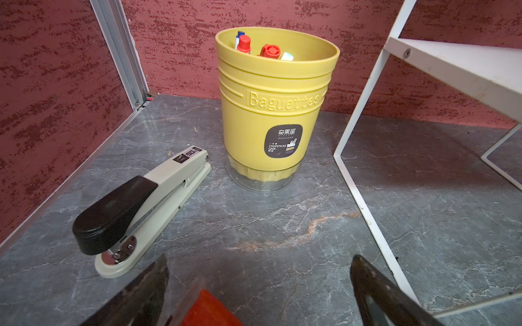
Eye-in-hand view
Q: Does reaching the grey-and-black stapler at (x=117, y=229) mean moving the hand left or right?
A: left
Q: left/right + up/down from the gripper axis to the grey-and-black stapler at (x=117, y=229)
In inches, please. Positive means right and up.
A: (-4.6, -1.0)
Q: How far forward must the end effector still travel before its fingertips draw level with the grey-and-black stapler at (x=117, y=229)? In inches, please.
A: 1.9
